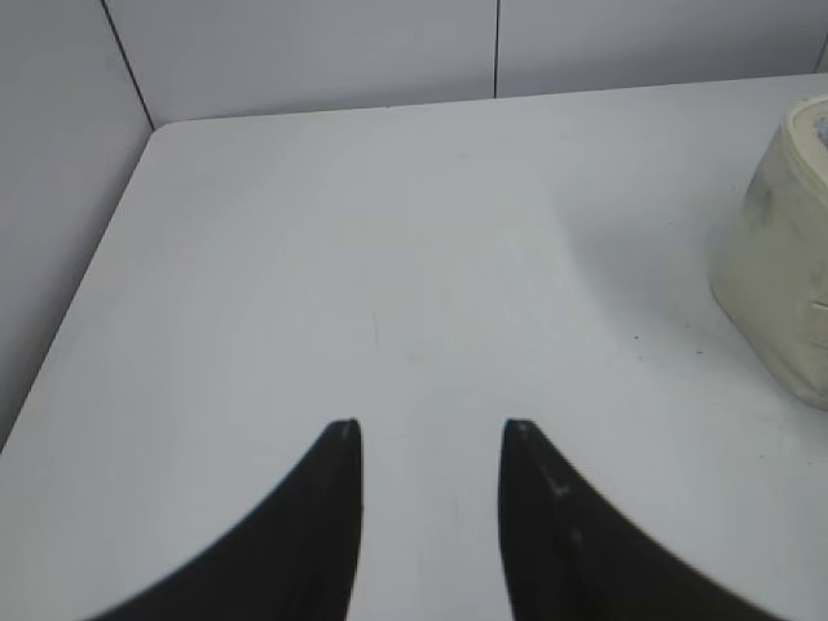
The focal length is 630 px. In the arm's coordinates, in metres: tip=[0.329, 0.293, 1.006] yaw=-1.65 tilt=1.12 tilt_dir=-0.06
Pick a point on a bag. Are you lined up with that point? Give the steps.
Bag: pixel (783, 272)
Spot straight below the gripper: below the image
Error right in the image ≈ 0.206 m
Error up in the image ≈ 0.213 m
Image right, in the arm's axes = (cos(yaw), sin(yaw)) = (cos(-1.65), sin(-1.65)) = (-0.079, -0.997)
Image up, in the arm's axes = (-sin(yaw), cos(yaw)) = (0.997, -0.079)
Move = error right * image right + error up * image up = 0.206 * (-0.079, -0.997) + 0.213 * (0.997, -0.079) = (0.196, -0.222) m
Target = tip + move = (0.329, 0.293) + (0.196, -0.222) = (0.525, 0.071) m
Length of the move = sqrt(0.196^2 + (-0.222)^2) = 0.296 m
Lined up (within 0.02 m)? 0.296 >= 0.02, so no
